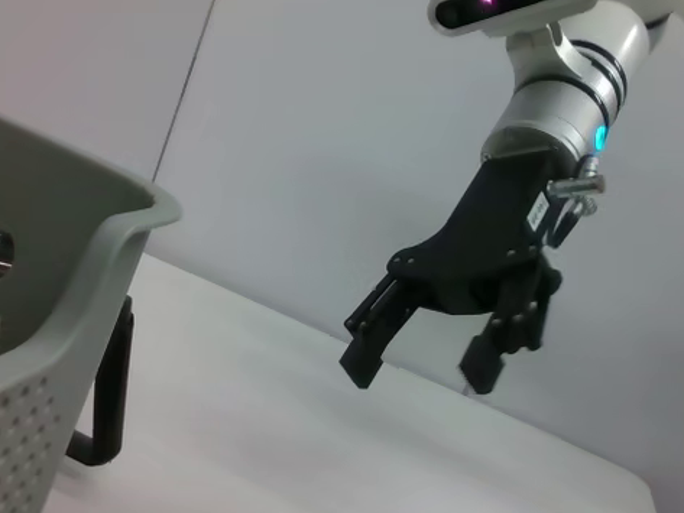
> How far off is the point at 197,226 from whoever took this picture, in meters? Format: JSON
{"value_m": 0.947}
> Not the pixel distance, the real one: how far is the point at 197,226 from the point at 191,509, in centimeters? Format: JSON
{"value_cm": 48.4}
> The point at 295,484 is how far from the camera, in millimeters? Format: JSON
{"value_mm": 575}
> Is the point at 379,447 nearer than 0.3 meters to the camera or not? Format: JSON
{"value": false}
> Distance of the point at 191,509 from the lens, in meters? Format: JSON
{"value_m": 0.502}
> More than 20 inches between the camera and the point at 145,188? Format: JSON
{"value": false}
